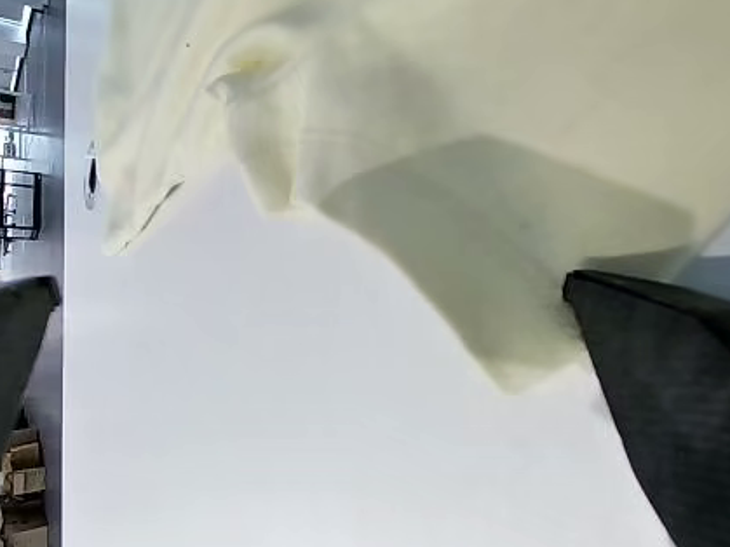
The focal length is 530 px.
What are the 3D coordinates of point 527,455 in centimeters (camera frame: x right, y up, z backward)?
(3.3, -3.7, -10.8)

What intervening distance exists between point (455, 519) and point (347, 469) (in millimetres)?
44

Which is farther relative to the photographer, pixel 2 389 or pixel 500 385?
pixel 500 385

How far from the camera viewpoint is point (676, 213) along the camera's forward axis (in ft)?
0.303

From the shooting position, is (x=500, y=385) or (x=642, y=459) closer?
(x=642, y=459)

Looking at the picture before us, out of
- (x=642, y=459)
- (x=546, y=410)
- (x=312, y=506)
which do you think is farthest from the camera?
(x=312, y=506)

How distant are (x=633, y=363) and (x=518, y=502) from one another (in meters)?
0.047

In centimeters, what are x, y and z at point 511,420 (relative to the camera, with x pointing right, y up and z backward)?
(3.1, -3.1, -11.2)

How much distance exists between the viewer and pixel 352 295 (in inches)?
6.11

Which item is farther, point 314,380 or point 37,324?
point 314,380

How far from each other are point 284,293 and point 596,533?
0.122 metres

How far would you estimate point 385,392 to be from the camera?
5.57 inches

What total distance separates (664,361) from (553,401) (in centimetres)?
3.7

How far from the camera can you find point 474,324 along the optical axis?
0.119 metres

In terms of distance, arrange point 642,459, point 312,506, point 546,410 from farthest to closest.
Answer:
point 312,506 > point 546,410 > point 642,459

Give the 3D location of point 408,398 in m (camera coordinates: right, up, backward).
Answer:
(0.011, -0.032, -0.134)

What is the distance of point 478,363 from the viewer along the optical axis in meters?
0.118

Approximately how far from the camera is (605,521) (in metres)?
0.097

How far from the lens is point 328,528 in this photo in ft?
0.536

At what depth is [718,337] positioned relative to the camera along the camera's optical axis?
62 mm

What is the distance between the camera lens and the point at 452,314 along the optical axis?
12.4cm

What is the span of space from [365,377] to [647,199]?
85mm
